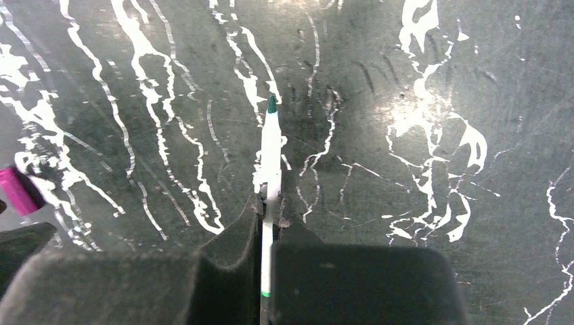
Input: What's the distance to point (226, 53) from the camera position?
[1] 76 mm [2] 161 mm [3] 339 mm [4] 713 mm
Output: [2] 161 mm
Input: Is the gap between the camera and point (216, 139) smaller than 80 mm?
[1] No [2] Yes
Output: [1] No
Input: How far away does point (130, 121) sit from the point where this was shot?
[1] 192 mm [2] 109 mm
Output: [1] 192 mm
